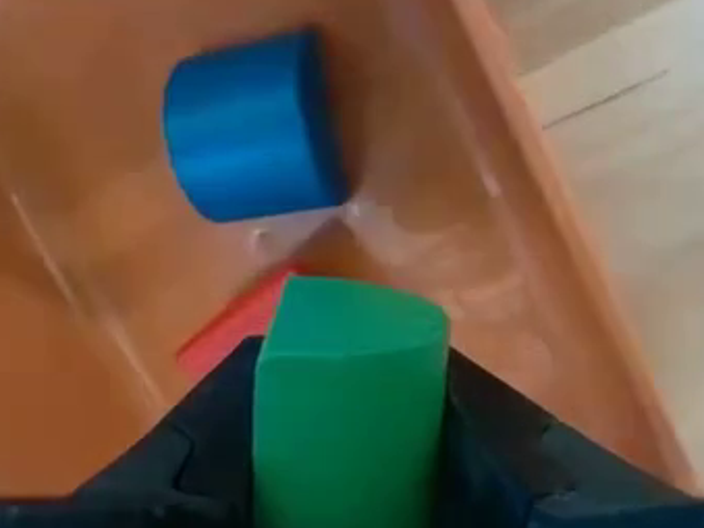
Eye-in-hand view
Input: Let's figure out how wide the blue block at (250,121) is. No need to be exact. Reply in plain English.
Output: Just about 35 millimeters.
Input: Which is nearer to us in this shot, the green block at (337,425) or the blue block at (250,121)? Reply in plain English.
Output: Closer: the green block
